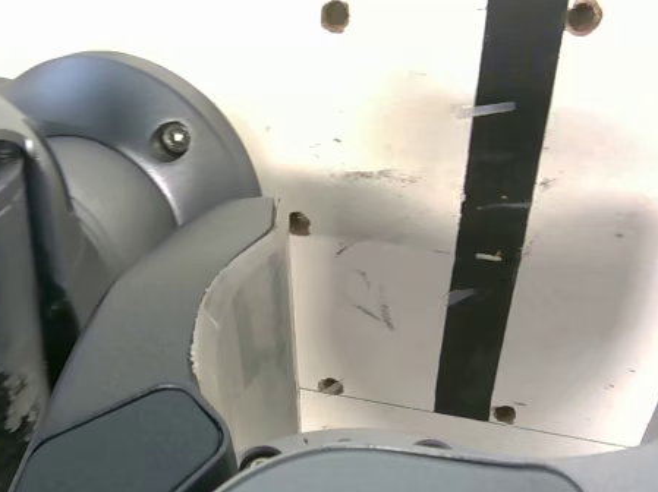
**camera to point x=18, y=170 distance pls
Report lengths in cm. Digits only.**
9.8

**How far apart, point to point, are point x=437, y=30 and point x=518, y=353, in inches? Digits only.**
4.4

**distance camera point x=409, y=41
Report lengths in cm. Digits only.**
16.5

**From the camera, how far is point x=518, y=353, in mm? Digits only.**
204

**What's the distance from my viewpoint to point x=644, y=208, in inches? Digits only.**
6.8

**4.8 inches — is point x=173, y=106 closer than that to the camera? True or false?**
False.

